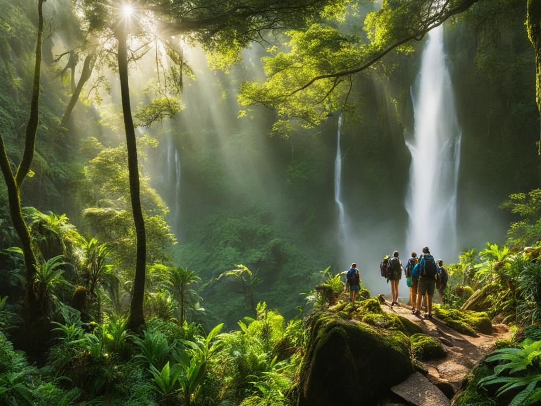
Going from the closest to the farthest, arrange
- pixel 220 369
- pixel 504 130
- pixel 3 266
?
pixel 220 369 → pixel 3 266 → pixel 504 130

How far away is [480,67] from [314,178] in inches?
690

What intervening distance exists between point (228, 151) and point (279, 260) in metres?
16.6

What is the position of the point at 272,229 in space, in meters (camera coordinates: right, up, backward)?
(0.18, -2.95, -34.61)

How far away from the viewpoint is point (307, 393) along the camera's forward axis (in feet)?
12.6

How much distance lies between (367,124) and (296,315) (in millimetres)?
18657

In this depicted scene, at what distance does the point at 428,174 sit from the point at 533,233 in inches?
623

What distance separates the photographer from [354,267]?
8906 mm

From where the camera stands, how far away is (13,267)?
9501mm

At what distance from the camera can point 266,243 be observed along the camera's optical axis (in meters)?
33.1

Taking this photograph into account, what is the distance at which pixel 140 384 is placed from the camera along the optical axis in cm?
563

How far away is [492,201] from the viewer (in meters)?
25.2

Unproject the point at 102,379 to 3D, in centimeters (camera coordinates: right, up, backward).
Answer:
(-314, -329, -568)

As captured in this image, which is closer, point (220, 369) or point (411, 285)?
point (220, 369)

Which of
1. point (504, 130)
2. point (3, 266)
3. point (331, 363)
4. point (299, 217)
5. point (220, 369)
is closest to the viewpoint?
point (331, 363)

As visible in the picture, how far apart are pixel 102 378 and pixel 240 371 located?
8.44ft

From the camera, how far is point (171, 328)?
8138mm

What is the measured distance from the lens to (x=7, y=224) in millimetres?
9949

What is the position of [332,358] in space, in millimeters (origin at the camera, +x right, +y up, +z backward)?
(743, -1898, -3879)

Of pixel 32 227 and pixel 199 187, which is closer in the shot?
pixel 32 227

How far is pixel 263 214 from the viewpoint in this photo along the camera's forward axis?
120 ft

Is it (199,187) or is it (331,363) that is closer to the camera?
(331,363)

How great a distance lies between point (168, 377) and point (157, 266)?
23.9 ft
